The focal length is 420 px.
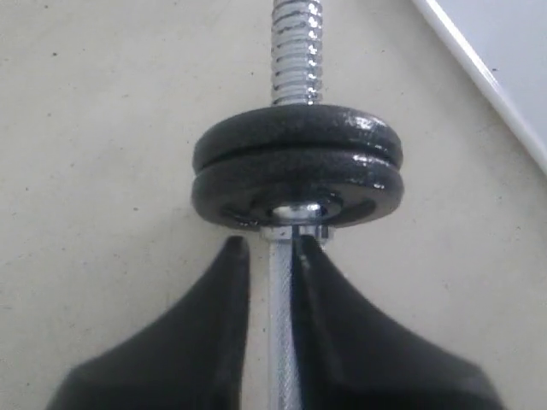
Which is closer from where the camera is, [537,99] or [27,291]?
[27,291]

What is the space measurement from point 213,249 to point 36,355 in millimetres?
98

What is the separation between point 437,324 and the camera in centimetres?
24.3

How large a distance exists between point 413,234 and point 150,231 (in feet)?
0.493

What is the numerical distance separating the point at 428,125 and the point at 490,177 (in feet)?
0.165

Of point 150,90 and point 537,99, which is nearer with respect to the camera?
point 150,90

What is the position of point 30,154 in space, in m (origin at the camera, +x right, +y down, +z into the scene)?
(-0.125, -0.017, 0.220)

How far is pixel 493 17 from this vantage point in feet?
0.943

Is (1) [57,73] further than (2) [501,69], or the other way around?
(2) [501,69]

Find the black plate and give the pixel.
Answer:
[296,137]

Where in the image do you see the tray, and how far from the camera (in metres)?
(504, 52), 0.283 metres

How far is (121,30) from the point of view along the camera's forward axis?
0.241 m

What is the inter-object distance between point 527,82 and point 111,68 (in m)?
0.263

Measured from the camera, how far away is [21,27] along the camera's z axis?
0.762 feet

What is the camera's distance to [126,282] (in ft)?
0.716

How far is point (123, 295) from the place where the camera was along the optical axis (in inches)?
8.55

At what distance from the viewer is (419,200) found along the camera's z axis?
25.4 cm

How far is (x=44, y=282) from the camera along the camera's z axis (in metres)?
0.212

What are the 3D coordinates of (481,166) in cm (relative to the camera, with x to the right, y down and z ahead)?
(13.1, -1.2, 26.6)
